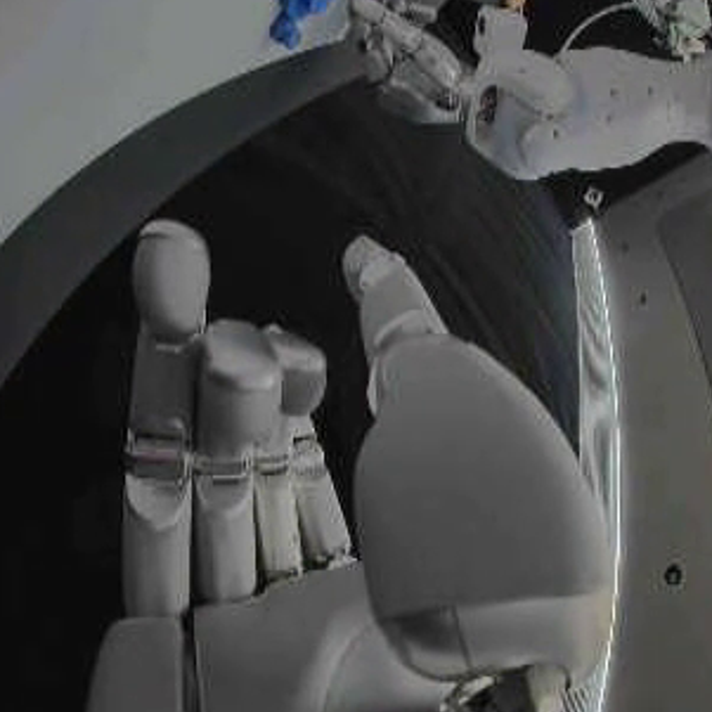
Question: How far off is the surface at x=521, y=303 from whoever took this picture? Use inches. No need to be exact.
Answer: Approximately 56in.

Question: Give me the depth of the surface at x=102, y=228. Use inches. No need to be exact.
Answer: About 8in from the camera.

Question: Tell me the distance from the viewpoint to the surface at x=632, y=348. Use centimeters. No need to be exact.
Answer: Around 151cm.

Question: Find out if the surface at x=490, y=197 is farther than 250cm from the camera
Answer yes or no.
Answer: No

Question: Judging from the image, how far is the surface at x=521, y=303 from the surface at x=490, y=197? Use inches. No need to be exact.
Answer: Around 18in.

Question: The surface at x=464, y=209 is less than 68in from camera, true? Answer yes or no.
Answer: Yes

